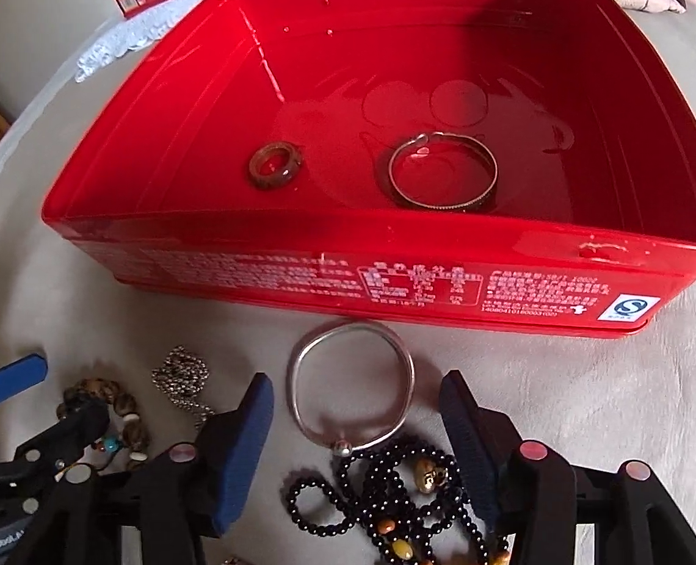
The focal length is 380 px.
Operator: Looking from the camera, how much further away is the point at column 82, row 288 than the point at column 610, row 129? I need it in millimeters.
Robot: 51
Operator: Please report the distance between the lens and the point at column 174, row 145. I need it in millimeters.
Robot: 206
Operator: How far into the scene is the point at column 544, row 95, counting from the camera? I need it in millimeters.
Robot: 173
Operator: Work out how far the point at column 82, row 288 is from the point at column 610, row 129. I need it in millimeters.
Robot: 307
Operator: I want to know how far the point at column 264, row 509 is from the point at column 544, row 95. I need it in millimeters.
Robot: 245
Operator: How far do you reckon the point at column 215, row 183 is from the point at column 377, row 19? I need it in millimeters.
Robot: 176
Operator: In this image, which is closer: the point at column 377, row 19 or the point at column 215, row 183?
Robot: point at column 215, row 183
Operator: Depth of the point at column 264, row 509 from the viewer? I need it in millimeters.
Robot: 120
